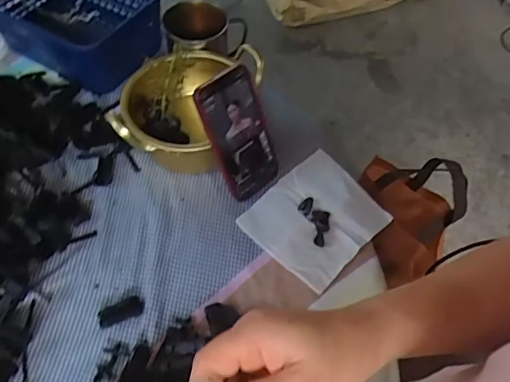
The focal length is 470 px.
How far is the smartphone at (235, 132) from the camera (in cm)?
56.9
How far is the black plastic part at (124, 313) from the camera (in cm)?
51.4
